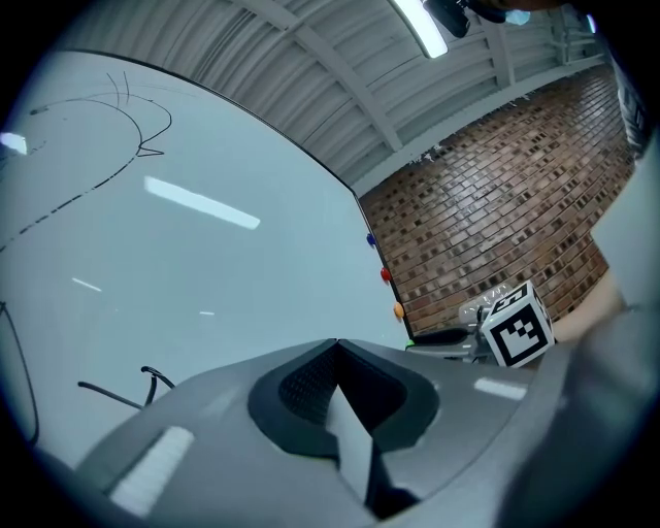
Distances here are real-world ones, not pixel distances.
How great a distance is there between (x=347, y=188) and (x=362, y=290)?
0.37m

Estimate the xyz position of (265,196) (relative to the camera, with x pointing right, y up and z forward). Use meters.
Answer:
(-0.073, 0.074, 0.157)

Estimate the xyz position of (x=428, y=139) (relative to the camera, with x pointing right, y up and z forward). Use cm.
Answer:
(85.2, 109.3, 103.2)

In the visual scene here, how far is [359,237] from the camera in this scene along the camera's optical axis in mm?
310

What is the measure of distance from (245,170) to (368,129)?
1.65 meters

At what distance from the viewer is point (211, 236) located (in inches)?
3.64

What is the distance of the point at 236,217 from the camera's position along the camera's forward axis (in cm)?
11.6

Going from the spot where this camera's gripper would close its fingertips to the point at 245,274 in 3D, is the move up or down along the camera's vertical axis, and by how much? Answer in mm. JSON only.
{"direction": "up", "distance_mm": 45}

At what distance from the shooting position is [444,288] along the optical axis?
2.527ft

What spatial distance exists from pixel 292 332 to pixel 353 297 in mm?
97

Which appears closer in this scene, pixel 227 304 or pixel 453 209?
pixel 227 304

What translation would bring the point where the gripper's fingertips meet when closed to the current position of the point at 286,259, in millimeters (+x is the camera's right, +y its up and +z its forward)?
(-49, 57, 26)

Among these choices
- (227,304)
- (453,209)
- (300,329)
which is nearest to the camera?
(227,304)

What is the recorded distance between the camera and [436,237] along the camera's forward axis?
867 mm

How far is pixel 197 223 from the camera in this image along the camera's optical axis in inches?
3.44

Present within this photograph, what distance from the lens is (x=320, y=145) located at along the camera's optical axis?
4.266ft

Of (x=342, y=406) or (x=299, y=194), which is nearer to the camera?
(x=342, y=406)

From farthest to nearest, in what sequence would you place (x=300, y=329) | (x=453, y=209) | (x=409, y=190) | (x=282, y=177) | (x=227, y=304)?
(x=409, y=190)
(x=453, y=209)
(x=282, y=177)
(x=300, y=329)
(x=227, y=304)

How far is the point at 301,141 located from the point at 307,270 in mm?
1600

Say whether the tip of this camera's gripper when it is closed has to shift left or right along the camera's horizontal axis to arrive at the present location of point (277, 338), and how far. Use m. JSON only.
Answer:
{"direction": "left", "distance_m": 0.044}

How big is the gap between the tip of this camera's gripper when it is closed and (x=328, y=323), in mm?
27

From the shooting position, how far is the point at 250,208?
13.1 centimetres

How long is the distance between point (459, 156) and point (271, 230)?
1438 millimetres

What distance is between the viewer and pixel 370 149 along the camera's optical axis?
1.39 metres

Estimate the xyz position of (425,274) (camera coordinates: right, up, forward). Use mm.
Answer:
(567, -71, 865)

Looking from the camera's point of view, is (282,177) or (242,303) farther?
(282,177)

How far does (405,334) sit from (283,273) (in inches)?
9.59
